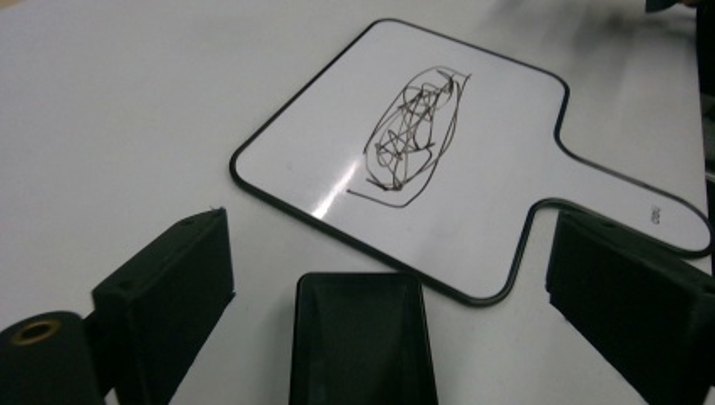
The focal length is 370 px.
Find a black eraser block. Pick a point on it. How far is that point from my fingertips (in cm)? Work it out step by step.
Where the fingertips would meet: at (388, 227), depth ≈ 11.4 cm
Black eraser block: at (361, 338), depth ≈ 13.0 cm
Ahead = object depth - fingertip depth = 13.0 - 11.4 = 1.6 cm
Right of the fingertips ≈ -0.8 cm
Down from the fingertips ≈ 4.1 cm
Straight-line distance = sqrt(ahead^2 + right^2 + down^2) = sqrt(1.6^2 + (-0.8)^2 + 4.1^2) = 4.5 cm
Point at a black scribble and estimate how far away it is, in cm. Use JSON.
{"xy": [413, 135], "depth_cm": 23.0}
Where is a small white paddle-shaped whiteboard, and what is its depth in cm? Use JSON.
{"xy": [321, 144], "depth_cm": 22.0}
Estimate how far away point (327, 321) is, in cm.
13.3
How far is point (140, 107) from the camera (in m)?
0.233
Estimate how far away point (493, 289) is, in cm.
17.3
